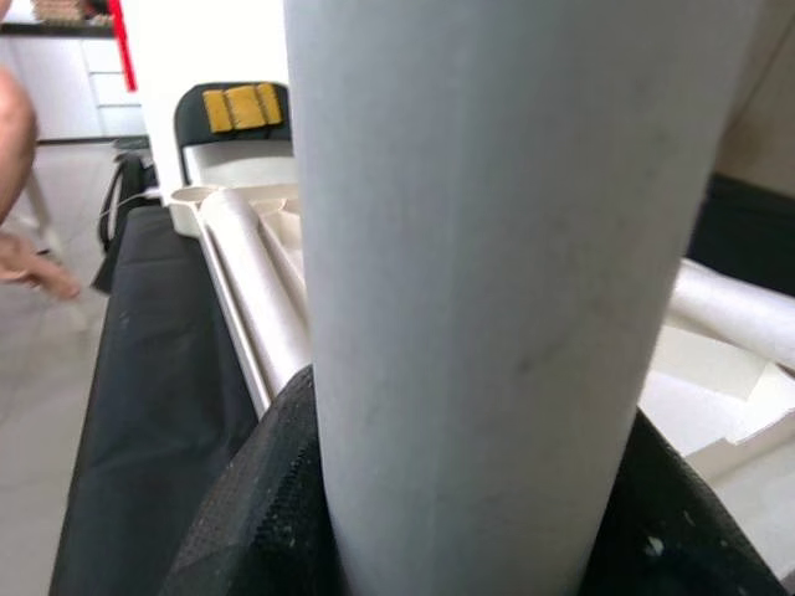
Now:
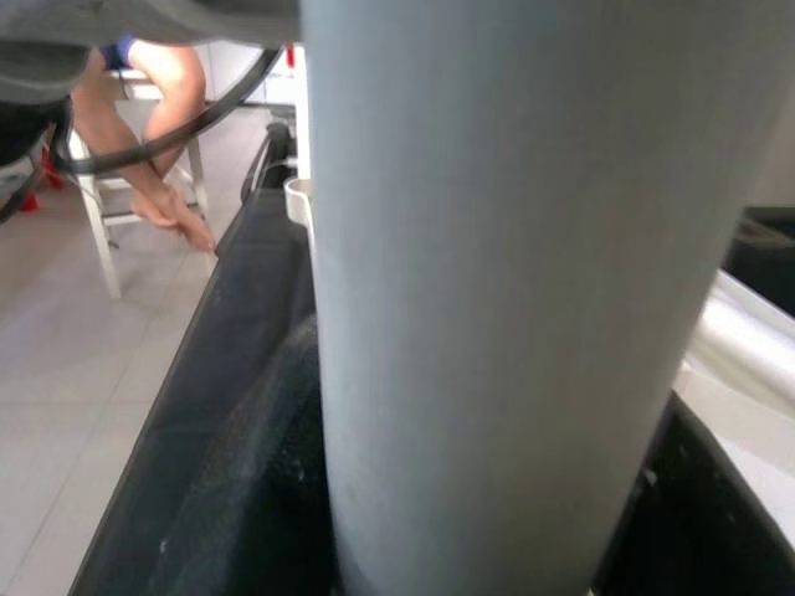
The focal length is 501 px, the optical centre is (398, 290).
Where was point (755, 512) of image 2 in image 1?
on the gripper
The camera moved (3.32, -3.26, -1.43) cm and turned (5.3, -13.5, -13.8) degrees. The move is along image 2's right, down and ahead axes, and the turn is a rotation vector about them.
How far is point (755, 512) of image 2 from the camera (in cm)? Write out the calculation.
Match in image 1: it moves with the camera, so can't triangulate
Depth ≈ 6.0 cm
